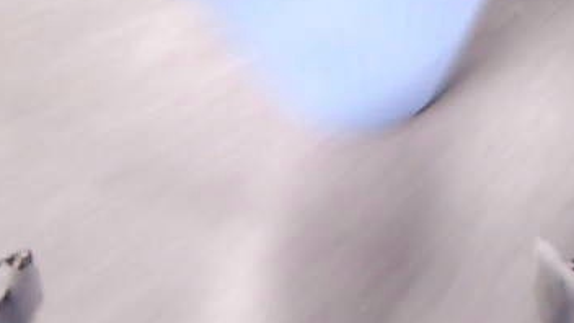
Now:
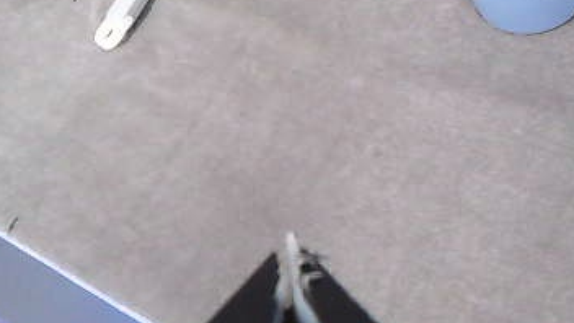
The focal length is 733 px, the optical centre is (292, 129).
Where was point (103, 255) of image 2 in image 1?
out of view
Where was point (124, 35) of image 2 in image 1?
out of view
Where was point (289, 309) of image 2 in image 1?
on the gripper
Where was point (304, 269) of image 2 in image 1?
on the gripper
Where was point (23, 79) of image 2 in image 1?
out of view
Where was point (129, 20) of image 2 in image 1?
out of view
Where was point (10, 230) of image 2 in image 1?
out of view
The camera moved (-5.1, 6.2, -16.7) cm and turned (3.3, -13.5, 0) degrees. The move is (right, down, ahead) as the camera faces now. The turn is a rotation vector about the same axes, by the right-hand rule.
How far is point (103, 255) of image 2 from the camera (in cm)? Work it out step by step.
Match in image 1: out of view, so can't triangulate
Estimated depth: about 39.4 cm
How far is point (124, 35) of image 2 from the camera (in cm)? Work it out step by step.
Match in image 1: out of view, so can't triangulate
Estimated depth: about 45.8 cm
